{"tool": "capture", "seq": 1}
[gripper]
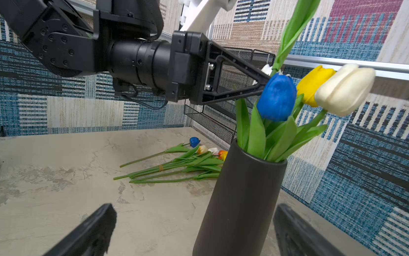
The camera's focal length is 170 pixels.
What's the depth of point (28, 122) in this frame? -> About 52.8 centimeters
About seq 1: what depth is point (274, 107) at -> About 16.4 centimeters
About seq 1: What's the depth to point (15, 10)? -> About 16.1 centimeters
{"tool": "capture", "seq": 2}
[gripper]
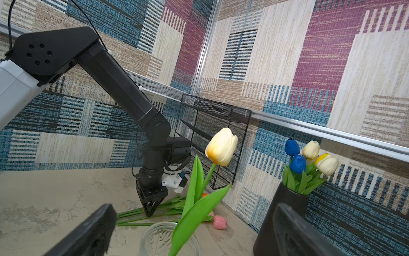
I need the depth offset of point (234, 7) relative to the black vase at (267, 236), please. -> About 36.0 centimeters
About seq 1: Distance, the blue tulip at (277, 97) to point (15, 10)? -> About 28.8 centimeters
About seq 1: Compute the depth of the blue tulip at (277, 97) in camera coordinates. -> About 16.2 centimeters
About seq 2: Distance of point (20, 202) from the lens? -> About 40.0 centimeters
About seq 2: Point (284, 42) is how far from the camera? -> About 64.2 centimeters
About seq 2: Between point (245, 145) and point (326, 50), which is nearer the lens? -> Point (326, 50)
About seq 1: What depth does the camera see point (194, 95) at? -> About 18.8 centimeters
